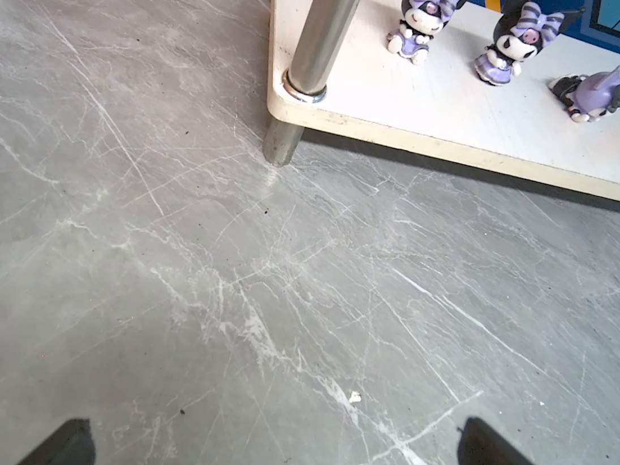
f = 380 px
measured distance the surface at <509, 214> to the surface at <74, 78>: 37.2 cm
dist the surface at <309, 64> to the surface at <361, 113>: 4.8 cm
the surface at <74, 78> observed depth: 26.3 cm
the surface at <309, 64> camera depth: 22.2 cm
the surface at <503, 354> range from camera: 27.9 cm
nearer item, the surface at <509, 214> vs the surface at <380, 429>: the surface at <380, 429>
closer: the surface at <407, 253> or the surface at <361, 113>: the surface at <361, 113>
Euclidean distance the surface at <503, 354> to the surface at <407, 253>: 9.1 cm
